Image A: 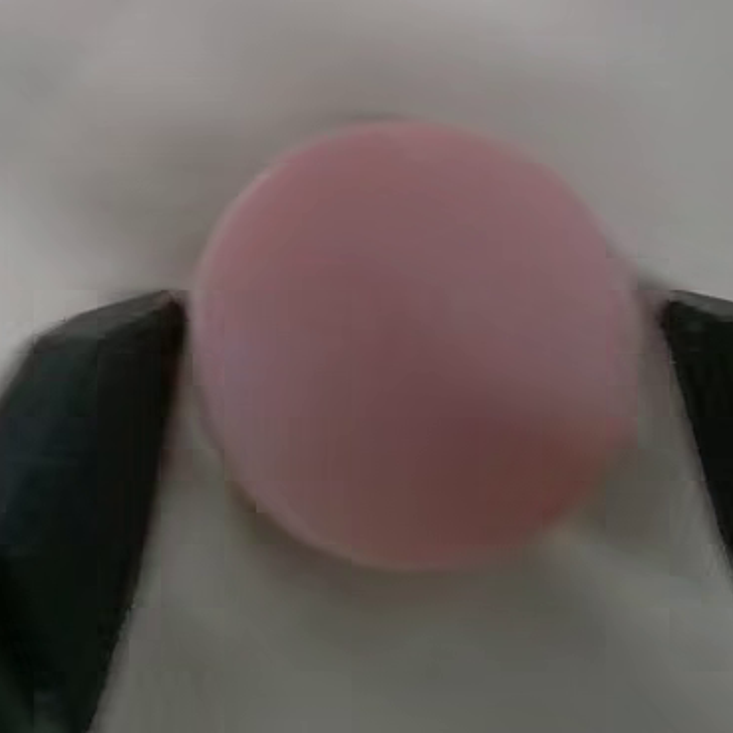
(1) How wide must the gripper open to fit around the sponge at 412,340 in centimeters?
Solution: 4.9 centimetres.
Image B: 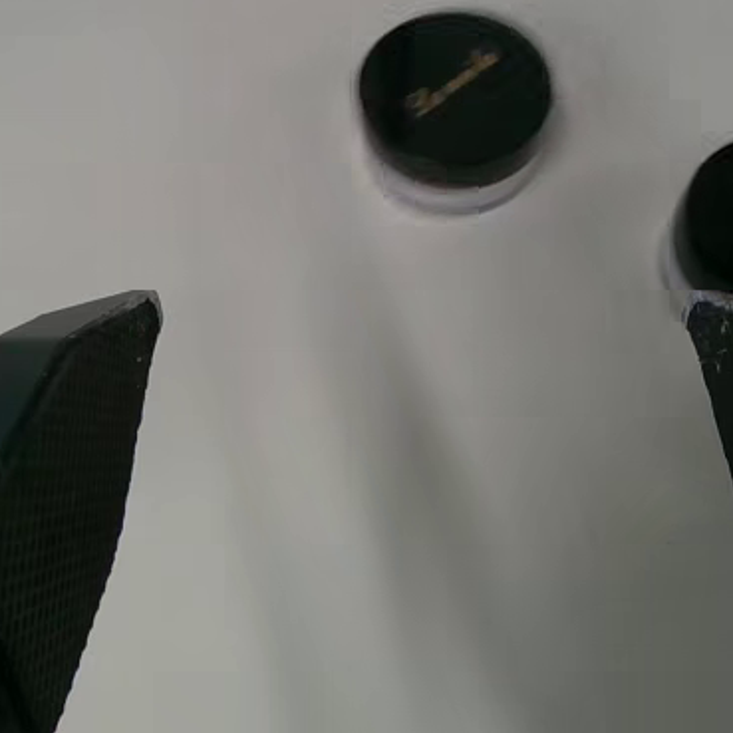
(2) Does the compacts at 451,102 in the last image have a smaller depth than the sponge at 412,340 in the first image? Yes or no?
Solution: No.
